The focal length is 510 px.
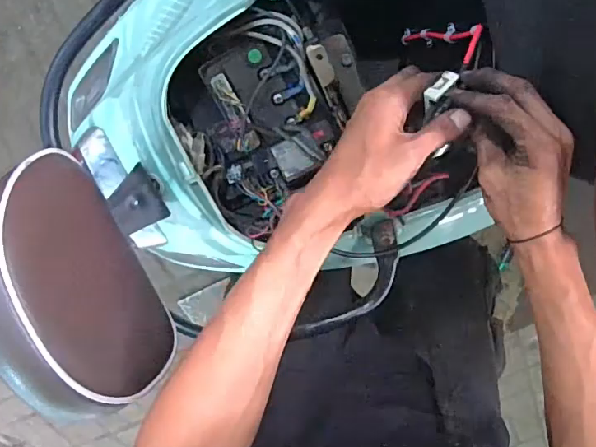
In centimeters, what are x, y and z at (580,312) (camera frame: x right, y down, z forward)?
(21.3, 6.5, 33.9)

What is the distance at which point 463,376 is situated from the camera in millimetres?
517

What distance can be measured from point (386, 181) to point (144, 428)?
0.812 ft

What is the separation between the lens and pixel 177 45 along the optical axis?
1.490 ft

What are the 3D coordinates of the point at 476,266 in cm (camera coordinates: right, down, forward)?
(29.5, 7.0, 80.5)

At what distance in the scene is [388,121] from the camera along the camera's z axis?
0.366 metres

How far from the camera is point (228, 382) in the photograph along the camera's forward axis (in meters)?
0.339

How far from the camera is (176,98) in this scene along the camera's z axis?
1.686 feet

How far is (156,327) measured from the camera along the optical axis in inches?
17.20

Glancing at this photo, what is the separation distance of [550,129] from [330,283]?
38.4cm

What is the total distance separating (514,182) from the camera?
13.97 inches

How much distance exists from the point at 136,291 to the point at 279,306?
0.144 meters

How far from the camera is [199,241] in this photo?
1.906 ft

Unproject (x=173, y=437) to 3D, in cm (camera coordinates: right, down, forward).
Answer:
(-8.8, 14.3, 31.9)

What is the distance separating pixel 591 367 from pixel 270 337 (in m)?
0.241

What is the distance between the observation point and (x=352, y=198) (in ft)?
1.202
